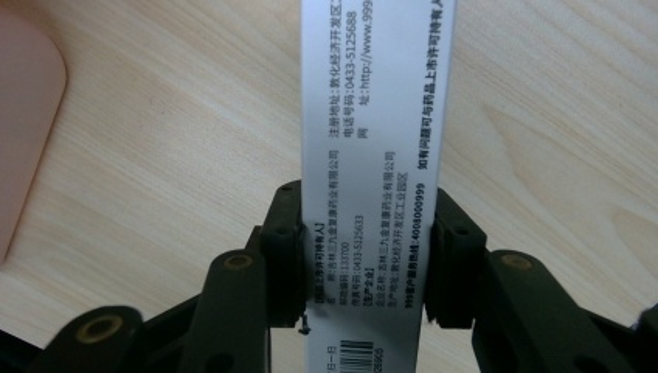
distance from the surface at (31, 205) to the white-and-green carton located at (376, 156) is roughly 19.9 cm
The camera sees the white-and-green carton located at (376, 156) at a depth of 7.2 cm.
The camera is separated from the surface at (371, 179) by 7.3 cm.
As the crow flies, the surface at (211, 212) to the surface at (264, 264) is 11.6 cm.
